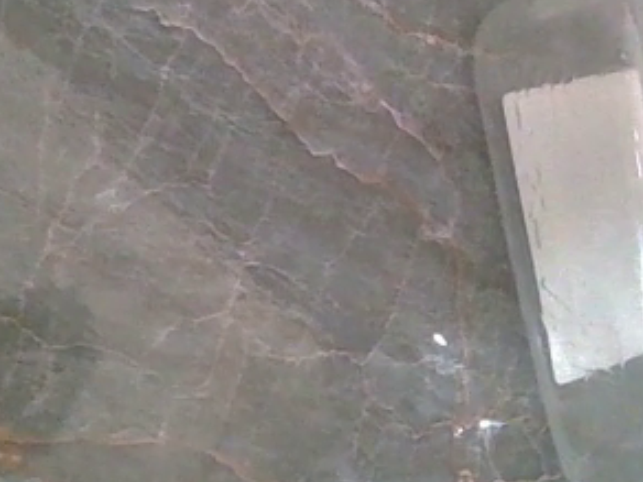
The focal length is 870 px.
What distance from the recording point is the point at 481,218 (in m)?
0.245

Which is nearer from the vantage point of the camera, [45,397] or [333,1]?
[45,397]

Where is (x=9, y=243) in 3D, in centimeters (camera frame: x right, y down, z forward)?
(-6.5, 0.0, 17.7)

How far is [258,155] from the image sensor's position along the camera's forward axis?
0.683ft

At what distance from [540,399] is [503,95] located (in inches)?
3.49

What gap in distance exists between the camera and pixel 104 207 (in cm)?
18.8

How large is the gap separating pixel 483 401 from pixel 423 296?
0.035 meters

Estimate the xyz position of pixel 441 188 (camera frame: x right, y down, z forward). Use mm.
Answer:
(32, -15, 238)

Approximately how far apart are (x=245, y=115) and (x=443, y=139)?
0.200 ft

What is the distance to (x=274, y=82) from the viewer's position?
0.690ft

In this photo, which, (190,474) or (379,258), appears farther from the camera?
(379,258)

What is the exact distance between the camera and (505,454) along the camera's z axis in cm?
24.9

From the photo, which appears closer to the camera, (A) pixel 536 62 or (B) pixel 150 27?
(B) pixel 150 27

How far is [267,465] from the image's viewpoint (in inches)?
8.25

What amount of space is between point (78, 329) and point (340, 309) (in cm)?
6.7

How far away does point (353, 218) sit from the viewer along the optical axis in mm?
223

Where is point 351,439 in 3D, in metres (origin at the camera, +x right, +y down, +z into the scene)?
(0.007, 0.049, 0.222)

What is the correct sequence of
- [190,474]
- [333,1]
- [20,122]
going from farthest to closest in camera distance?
1. [333,1]
2. [190,474]
3. [20,122]

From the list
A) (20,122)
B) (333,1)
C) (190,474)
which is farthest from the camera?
(333,1)

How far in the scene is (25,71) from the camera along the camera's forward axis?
0.585ft

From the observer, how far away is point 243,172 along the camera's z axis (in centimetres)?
20.6

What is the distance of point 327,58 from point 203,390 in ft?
0.286
